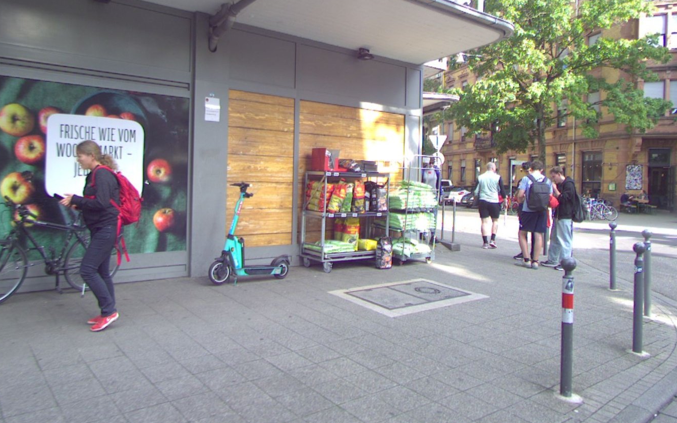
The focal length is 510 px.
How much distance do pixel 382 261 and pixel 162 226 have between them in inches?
133

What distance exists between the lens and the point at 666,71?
97.8 feet

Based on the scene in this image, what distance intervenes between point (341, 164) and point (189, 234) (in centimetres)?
261

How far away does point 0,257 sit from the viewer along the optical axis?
4738 millimetres

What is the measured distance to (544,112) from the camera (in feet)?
101

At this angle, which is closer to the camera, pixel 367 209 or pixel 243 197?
pixel 243 197

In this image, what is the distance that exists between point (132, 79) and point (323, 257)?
137 inches

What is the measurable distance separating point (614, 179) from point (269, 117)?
30811 mm

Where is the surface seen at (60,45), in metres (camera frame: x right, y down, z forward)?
(-3.15, -1.81, 5.37)

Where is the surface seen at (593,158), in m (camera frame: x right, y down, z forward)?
(16.28, -3.32, 34.10)

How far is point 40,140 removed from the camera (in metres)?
5.35

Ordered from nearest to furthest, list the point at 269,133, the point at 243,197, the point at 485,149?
the point at 243,197 < the point at 269,133 < the point at 485,149

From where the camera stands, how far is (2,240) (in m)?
4.66

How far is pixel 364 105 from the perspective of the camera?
844 centimetres

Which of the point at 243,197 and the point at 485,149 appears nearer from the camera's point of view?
the point at 243,197

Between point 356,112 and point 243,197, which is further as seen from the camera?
point 356,112

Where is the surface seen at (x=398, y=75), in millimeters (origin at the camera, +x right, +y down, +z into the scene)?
(1043, -2310, 8918)

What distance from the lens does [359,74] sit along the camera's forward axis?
8.34 m

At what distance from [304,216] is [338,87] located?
207 centimetres

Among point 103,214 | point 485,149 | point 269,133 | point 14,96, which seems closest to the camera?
point 103,214

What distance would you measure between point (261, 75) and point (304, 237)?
7.87ft

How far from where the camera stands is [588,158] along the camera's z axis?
115 feet

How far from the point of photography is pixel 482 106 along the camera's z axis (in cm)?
3139
